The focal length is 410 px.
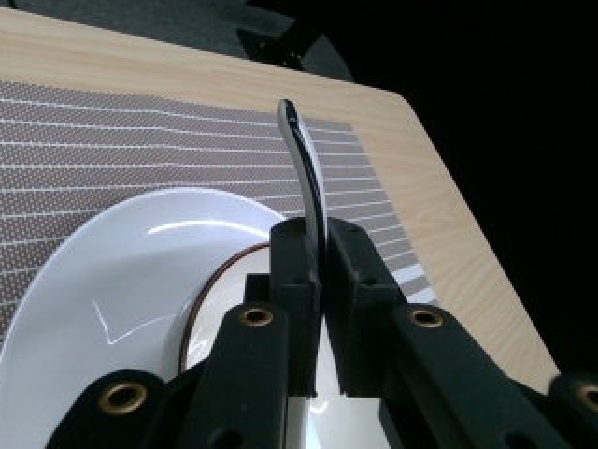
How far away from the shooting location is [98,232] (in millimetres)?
175

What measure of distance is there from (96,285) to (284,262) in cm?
12.2

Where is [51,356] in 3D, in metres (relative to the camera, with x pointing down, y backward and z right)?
(0.051, -0.150, -0.095)

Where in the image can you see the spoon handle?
(305,176)

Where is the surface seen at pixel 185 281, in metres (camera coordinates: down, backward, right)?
(0.029, -0.206, -0.058)

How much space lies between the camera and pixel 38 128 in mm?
196

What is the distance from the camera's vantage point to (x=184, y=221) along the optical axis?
0.702ft

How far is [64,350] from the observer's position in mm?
155

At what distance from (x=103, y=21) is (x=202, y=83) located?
115.6 cm

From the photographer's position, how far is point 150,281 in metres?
0.19

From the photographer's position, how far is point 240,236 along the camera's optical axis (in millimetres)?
236

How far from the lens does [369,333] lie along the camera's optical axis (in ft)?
0.26

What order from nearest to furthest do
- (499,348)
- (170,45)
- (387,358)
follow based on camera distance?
1. (387,358)
2. (170,45)
3. (499,348)

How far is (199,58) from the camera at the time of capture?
0.988ft

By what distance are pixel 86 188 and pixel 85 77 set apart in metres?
0.07

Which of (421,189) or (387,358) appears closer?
(387,358)

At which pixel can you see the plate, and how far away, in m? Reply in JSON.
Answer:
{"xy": [107, 300], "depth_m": 0.175}

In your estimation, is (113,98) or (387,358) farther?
(113,98)

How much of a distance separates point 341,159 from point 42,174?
0.789 feet
